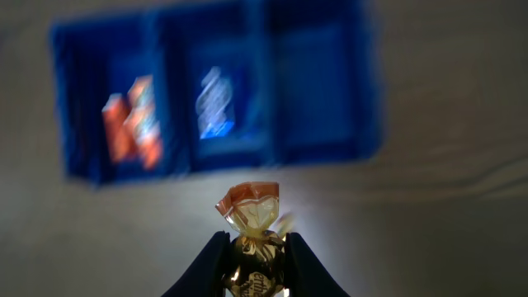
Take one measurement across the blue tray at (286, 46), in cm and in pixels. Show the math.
Physical size ≈ 29.8 cm
Opposite edges: (58, 102), (373, 72)
Size in the image = sqrt((373 - 58)^2 + (102 - 72)^2) = 316 px
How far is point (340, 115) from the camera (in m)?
0.31
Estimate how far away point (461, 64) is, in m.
0.31
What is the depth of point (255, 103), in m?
0.31
